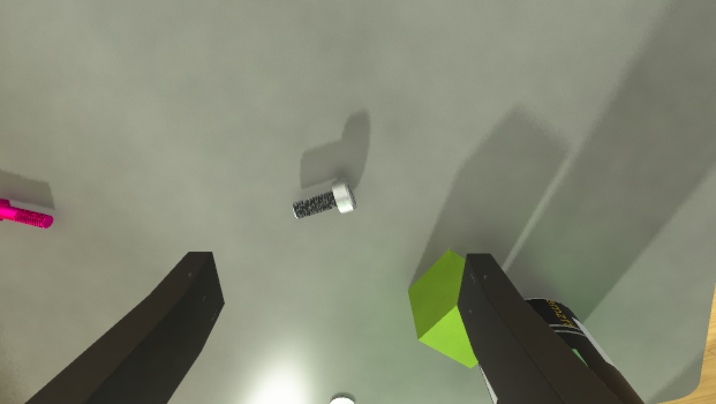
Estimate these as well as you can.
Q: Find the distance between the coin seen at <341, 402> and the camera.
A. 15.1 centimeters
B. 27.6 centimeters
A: B.
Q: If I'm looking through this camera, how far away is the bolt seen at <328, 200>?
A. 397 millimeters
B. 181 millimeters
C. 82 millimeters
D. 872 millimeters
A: B.
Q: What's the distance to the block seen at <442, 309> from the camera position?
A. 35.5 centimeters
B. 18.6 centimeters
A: B.
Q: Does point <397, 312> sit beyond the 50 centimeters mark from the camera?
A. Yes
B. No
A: B.
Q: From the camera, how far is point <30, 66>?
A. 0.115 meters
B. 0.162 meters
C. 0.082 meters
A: B.
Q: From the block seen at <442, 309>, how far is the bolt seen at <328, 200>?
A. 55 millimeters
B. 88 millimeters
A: B.
